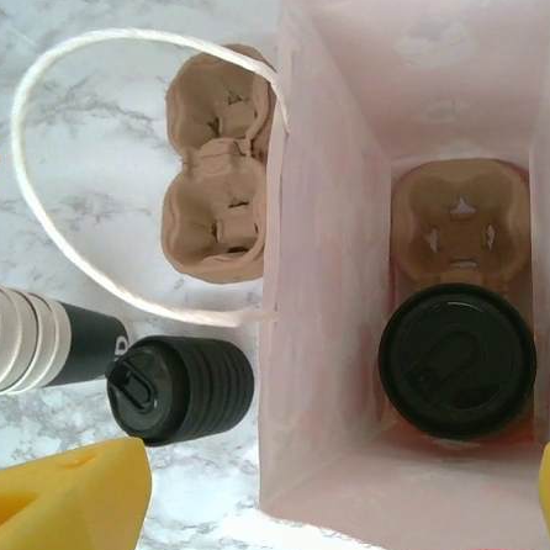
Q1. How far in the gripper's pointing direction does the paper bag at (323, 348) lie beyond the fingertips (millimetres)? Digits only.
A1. 129

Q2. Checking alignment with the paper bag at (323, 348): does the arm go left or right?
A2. left

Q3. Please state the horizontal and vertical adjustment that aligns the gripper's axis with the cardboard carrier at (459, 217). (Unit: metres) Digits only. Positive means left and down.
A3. [-0.097, 0.056]

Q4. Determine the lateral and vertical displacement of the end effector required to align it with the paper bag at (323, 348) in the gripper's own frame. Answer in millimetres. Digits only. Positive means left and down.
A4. [11, 58]

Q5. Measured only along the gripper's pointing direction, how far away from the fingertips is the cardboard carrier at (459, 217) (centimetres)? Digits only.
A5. 33.3

